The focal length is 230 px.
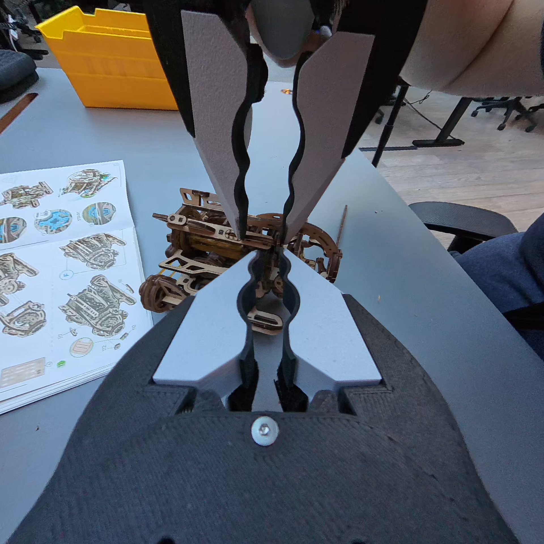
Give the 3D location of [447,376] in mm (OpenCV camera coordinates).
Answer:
(150, 89, 195)

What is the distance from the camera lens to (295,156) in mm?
115

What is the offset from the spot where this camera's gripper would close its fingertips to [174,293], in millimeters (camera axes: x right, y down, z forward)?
(-71, 30, 14)

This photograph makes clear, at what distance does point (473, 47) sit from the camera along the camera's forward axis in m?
0.222

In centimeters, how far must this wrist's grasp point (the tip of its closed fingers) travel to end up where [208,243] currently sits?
5.2

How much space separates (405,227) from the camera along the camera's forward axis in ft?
1.015

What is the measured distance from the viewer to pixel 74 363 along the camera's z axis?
0.171 m

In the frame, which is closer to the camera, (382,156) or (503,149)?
(382,156)

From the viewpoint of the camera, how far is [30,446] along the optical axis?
14.3 centimetres

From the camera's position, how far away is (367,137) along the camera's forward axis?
2187mm

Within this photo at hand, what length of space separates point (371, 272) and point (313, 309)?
19.4 centimetres

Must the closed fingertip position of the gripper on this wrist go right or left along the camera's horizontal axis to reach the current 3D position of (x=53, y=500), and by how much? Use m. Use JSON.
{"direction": "left", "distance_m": 0.042}

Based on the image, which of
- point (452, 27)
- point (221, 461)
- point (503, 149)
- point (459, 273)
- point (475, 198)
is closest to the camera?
point (221, 461)

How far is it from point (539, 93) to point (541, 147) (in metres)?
3.536

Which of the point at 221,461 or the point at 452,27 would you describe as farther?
the point at 452,27

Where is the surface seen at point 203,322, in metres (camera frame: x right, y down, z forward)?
(-0.025, 0.018, 0.083)

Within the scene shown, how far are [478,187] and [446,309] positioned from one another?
225.4 centimetres

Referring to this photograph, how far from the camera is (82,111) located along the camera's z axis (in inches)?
16.23

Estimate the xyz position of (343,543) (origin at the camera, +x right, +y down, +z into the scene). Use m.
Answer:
(0.012, 0.044, 0.037)

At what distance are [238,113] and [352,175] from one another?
0.323 metres

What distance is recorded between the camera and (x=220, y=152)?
0.365 feet

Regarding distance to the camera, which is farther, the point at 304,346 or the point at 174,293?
the point at 174,293

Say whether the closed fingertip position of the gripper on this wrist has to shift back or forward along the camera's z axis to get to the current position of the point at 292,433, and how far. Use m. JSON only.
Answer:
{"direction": "back", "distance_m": 0.103}

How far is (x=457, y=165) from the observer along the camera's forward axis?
2002 mm

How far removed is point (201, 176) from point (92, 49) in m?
0.276

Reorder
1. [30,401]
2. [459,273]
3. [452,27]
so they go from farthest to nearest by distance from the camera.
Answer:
[459,273], [452,27], [30,401]

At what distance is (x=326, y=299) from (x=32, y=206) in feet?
1.135
